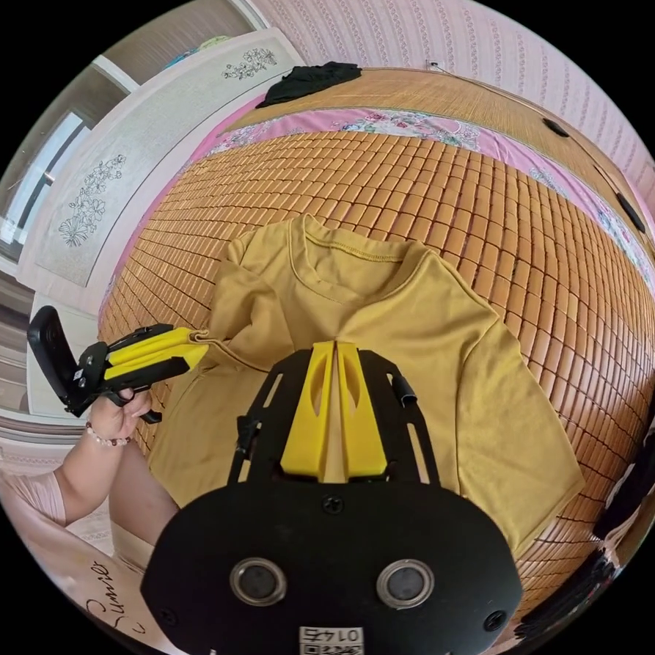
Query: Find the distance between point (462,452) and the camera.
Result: About 0.151m.
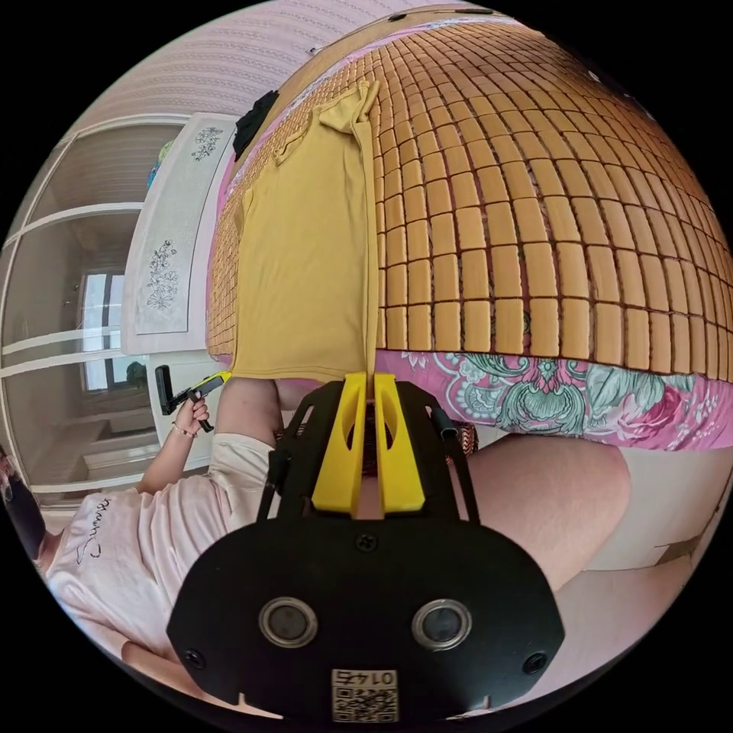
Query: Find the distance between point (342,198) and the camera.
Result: About 0.191m.
